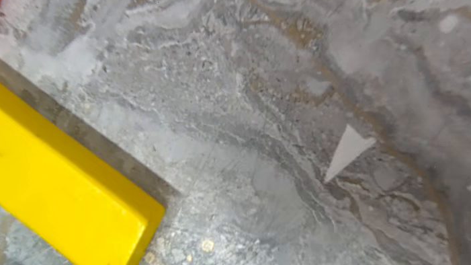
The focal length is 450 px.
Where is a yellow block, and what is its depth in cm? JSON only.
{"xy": [21, 159], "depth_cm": 15.5}
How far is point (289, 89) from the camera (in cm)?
14.6
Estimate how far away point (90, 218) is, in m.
0.150
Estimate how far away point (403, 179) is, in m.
0.140
